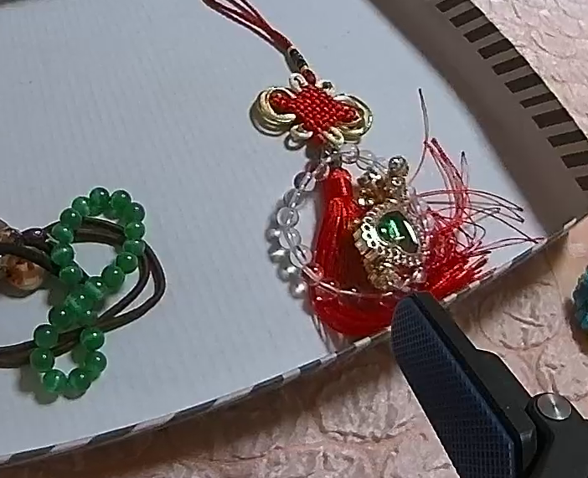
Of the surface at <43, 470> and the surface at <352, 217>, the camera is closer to the surface at <43, 470>.
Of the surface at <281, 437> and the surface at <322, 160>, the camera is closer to the surface at <281, 437>.
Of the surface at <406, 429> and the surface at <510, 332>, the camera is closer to the surface at <406, 429>.
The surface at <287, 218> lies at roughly 19.5 cm from the camera.
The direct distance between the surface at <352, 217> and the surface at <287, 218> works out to 2.4 cm.
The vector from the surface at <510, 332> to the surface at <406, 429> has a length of 6.2 cm.
